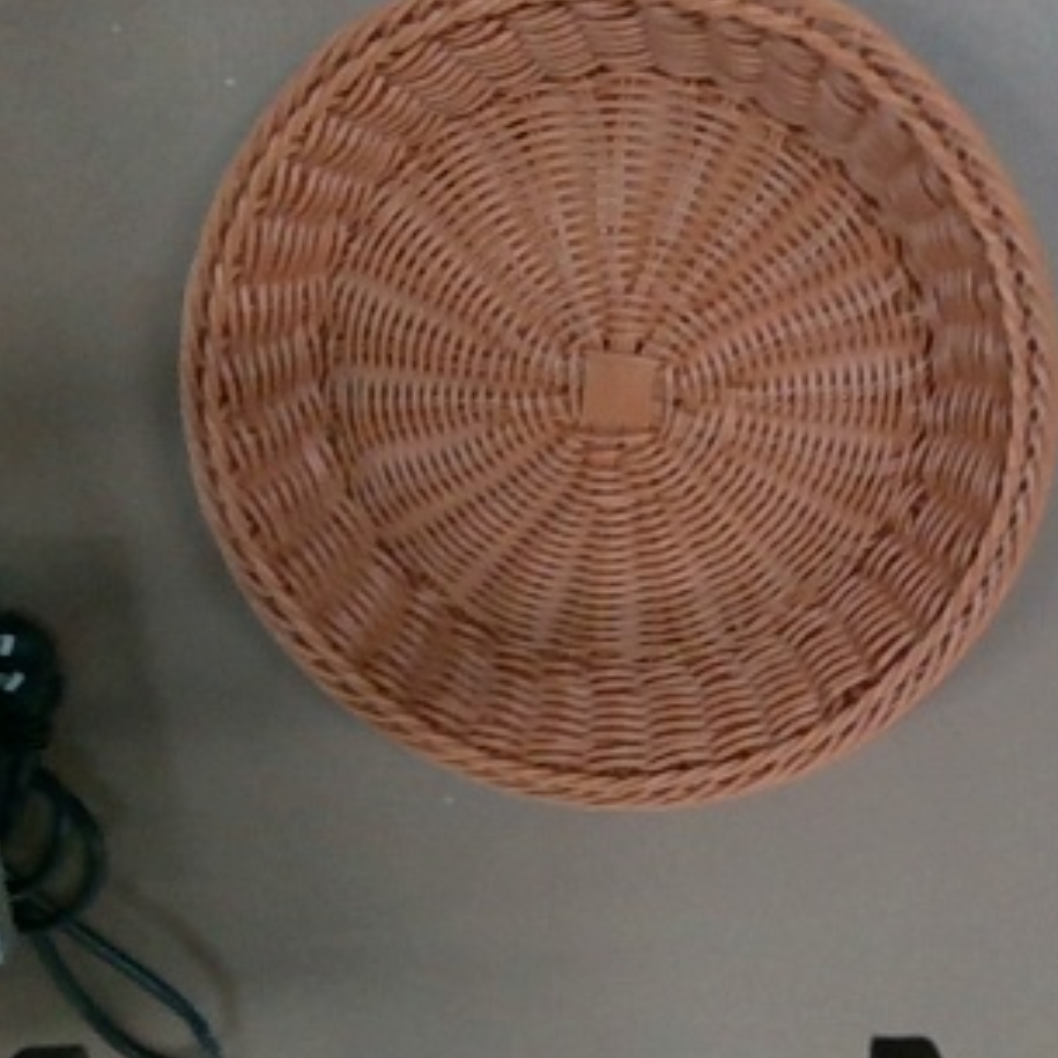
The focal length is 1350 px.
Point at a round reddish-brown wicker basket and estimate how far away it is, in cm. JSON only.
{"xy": [622, 345], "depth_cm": 48.1}
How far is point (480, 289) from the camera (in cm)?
47.8
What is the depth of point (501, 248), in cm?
47.2
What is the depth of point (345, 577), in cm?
49.6
